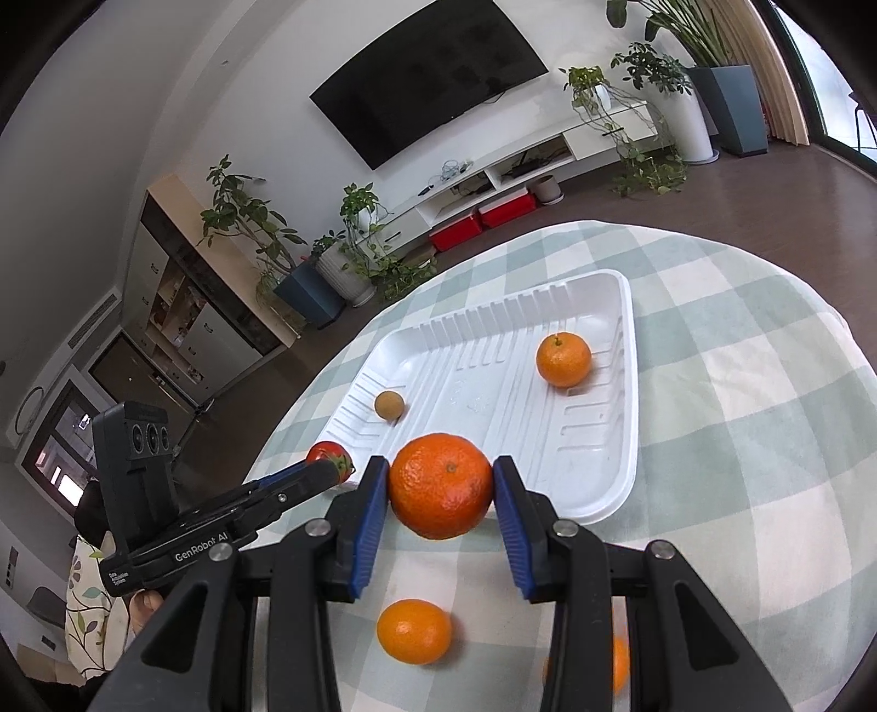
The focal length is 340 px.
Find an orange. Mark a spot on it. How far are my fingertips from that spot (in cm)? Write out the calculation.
Where the fingertips would meet: pixel (442, 473), depth ≈ 12.9 cm
Orange: pixel (442, 485), depth ≈ 10.4 cm
Forward = object depth - fingertip depth = 10.4 - 12.9 = -2.5 cm
Right of the fingertips ≈ 0.0 cm
Down from the fingertips ≈ -0.3 cm
Distance = sqrt(forward^2 + right^2 + down^2) = sqrt((-2.5)^2 + 0.0^2 + (-0.3)^2) = 2.5 cm
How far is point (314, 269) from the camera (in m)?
2.345
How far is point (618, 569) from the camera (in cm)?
6.5
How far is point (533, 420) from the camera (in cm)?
21.4
